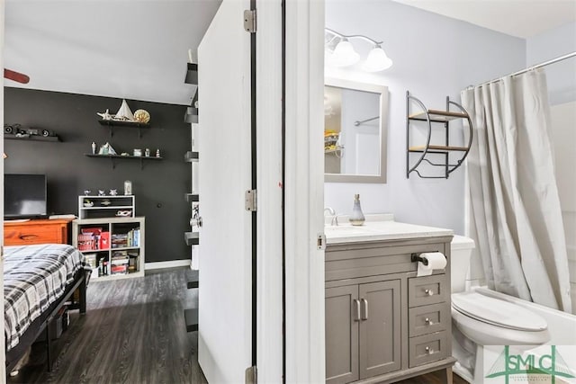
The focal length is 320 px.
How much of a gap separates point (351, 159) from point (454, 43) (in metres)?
1.35

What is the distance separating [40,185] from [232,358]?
365 cm

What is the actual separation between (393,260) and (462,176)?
1391mm

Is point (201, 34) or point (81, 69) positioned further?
point (81, 69)

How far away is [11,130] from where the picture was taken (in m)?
3.66

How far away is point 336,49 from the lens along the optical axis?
2051 millimetres

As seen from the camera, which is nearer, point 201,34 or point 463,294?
point 463,294

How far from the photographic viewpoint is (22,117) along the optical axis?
382 centimetres

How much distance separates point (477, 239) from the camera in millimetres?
2484

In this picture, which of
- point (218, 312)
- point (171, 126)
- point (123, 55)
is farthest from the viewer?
point (171, 126)

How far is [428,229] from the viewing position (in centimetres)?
172

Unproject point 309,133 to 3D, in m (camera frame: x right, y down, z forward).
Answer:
(0.08, -0.21, 1.14)

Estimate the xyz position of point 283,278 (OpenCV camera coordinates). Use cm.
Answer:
(-2, 33, 122)

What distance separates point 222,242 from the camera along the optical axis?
1.49m

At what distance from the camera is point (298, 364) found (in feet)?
3.78

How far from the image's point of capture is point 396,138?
231cm

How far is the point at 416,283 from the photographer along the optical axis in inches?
63.8

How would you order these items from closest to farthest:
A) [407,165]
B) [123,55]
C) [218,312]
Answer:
[218,312] → [407,165] → [123,55]

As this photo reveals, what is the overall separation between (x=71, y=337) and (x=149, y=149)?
2712 millimetres

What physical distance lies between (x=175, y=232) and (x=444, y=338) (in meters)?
3.81

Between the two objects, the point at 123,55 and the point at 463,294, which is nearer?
the point at 463,294

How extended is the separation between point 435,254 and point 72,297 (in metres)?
2.97

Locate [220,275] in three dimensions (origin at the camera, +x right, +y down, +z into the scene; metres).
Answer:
(-0.33, 0.41, 1.54)
